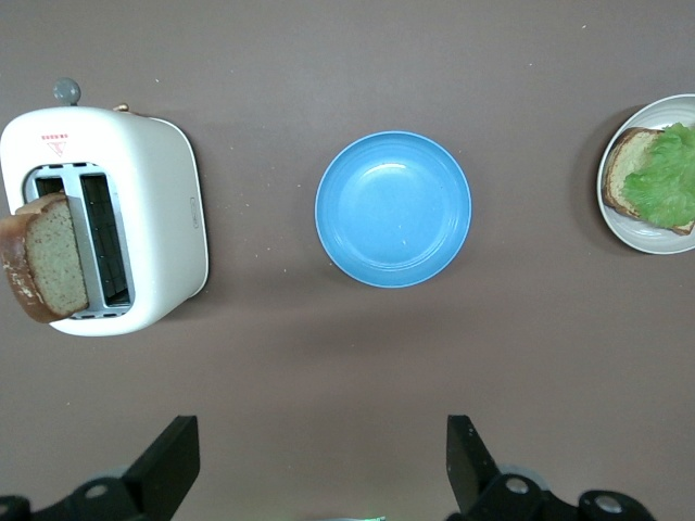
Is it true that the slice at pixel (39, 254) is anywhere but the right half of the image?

Yes.

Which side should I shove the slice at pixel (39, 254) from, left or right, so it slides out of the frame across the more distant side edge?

Left.

